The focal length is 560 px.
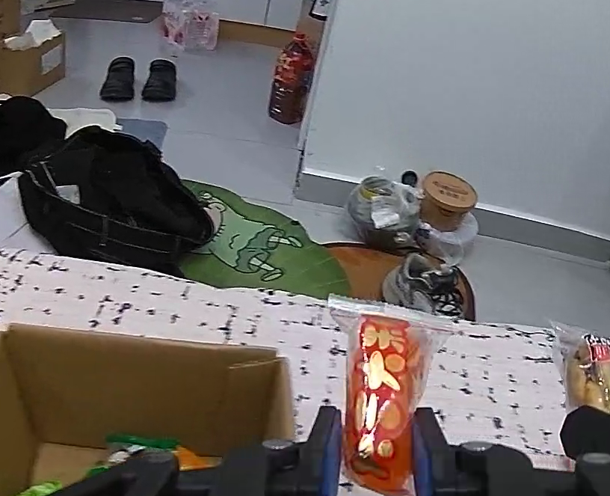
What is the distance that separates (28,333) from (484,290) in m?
1.179

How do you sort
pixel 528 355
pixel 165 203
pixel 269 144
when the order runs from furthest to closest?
pixel 269 144
pixel 165 203
pixel 528 355

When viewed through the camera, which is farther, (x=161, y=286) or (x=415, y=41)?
(x=415, y=41)

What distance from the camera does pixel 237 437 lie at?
0.309 metres

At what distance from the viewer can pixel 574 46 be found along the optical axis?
3.776ft

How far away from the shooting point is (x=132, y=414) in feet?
0.968

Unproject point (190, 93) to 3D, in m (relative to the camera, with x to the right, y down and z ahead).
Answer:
(-0.408, -0.543, 1.881)

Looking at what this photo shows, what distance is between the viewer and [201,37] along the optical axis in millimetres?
2200

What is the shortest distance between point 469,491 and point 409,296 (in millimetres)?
1013

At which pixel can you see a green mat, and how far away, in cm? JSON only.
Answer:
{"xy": [256, 245], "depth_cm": 125.6}

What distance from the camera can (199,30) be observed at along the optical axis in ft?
7.098

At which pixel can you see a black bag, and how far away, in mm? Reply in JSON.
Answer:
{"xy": [114, 207], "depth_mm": 1009}

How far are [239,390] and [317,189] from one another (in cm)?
117.6

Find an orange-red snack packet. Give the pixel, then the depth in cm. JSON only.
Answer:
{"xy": [383, 401], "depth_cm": 14.0}

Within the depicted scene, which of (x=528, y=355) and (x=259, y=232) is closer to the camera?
(x=528, y=355)

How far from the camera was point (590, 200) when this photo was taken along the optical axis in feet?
4.547

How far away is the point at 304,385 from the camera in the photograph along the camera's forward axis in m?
0.383

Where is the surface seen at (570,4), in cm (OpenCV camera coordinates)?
(59.0, -57.8, 109.2)

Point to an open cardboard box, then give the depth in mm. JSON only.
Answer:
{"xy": [32, 395], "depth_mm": 283}

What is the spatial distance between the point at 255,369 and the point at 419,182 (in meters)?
1.192

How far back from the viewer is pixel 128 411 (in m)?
0.294
